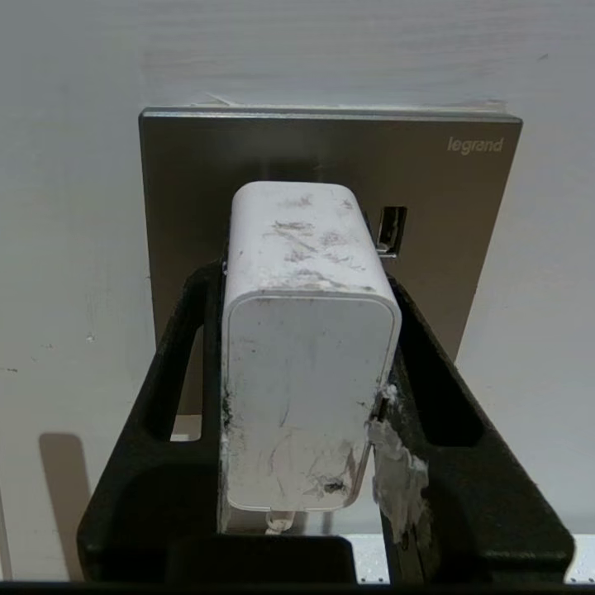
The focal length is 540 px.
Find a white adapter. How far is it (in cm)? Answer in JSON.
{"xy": [311, 315], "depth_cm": 9.3}
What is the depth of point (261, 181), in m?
0.121
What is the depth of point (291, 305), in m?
0.092
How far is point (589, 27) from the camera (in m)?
0.125
